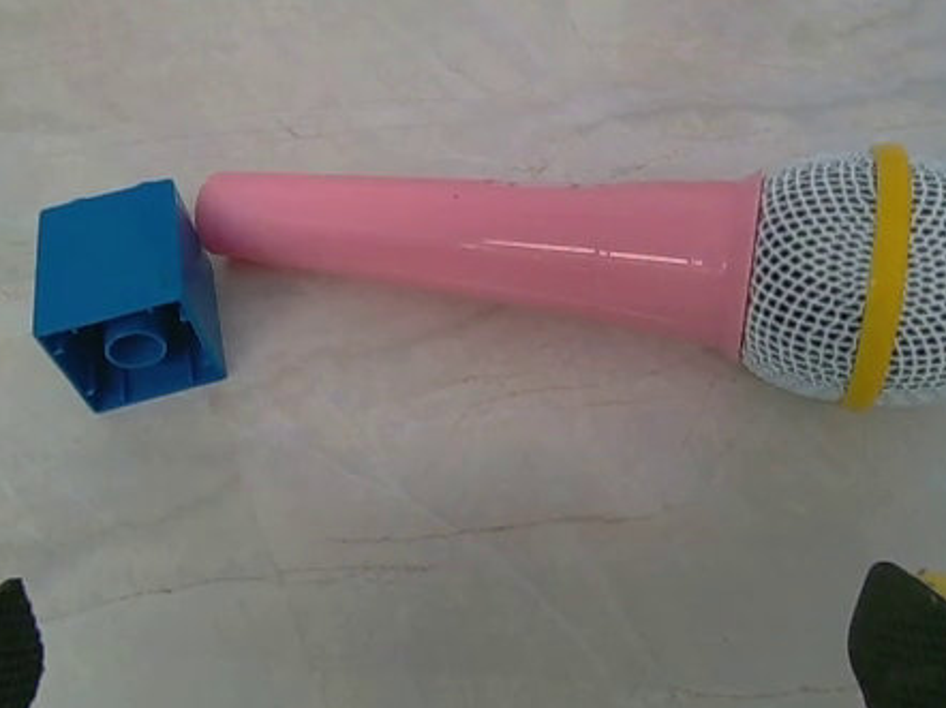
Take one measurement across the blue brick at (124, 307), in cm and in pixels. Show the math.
Real size ≈ 4.8 cm
Edges: (96, 196), (148, 399)
Size in pixels = sqrt((148 - 96)^2 + (399 - 196)^2) = 210 px
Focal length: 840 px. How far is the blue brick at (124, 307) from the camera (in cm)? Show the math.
Distance = focal length * real size / size in pixels = 840 * 4.8 / 210 = 19.2 cm
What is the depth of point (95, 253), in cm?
18.4
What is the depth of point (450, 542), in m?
0.168
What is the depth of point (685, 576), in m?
0.160
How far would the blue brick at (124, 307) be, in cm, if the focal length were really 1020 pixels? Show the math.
Distance = focal length * real size / size in pixels = 1020 * 4.8 / 210 = 23.3 cm
